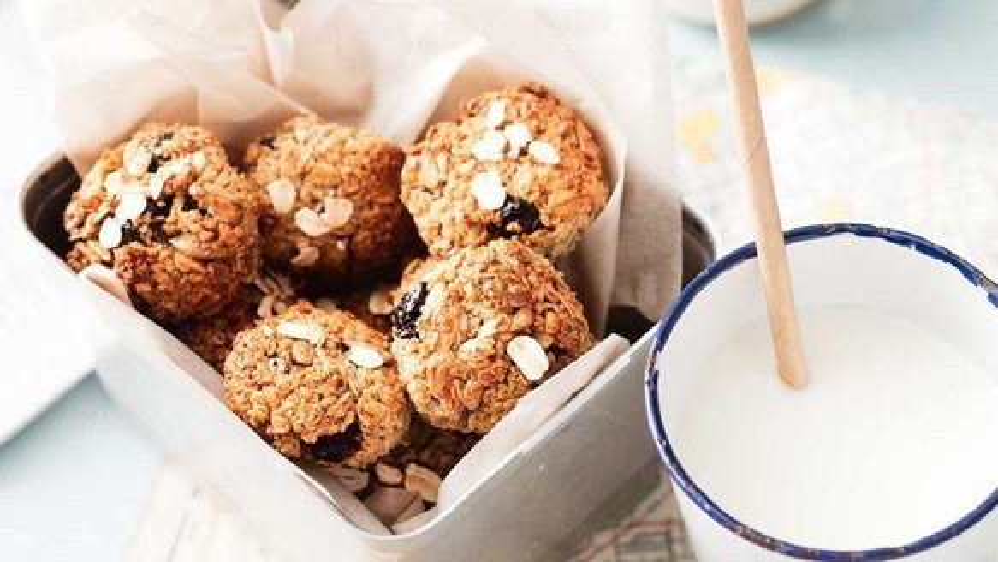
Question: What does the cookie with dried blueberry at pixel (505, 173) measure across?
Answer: About 2.0 inches.

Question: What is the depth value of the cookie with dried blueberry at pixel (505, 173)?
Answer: About 22.2 inches.

